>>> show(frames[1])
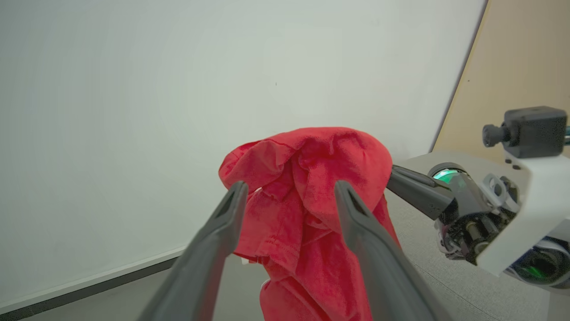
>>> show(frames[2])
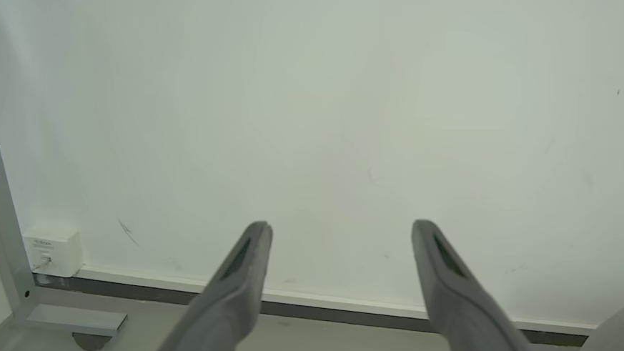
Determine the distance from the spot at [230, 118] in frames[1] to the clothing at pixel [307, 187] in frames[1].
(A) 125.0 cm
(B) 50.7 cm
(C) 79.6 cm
(B) 50.7 cm

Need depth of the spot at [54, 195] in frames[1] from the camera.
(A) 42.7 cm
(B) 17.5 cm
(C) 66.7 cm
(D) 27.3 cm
(A) 42.7 cm

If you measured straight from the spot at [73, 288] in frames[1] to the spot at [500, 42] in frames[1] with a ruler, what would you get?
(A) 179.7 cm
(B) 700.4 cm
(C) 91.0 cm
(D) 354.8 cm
(A) 179.7 cm

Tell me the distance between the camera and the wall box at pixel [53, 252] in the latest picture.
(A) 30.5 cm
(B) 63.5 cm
(B) 63.5 cm

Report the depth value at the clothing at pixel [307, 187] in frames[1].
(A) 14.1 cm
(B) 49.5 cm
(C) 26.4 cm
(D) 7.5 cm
(A) 14.1 cm

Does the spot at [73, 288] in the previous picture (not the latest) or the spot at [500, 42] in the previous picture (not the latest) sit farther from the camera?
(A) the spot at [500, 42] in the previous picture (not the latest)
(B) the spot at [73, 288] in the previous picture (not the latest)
(A) the spot at [500, 42] in the previous picture (not the latest)

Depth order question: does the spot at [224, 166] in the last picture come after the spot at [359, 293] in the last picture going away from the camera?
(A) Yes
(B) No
(B) No

